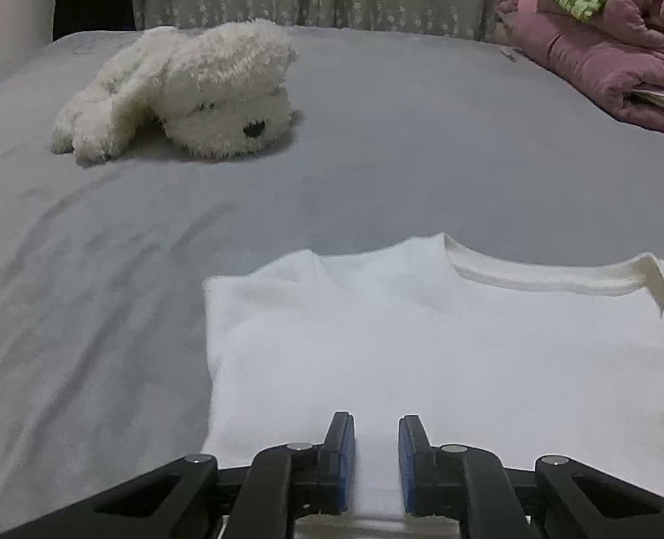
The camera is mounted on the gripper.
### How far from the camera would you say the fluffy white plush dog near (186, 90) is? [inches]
~14.2 in

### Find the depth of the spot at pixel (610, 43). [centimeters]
~67.0 cm

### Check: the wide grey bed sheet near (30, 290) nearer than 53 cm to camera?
yes

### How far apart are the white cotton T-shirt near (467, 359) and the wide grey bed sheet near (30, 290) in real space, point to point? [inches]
~9.8 in

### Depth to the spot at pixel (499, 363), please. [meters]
~0.193 m

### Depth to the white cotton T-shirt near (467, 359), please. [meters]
~0.194 m

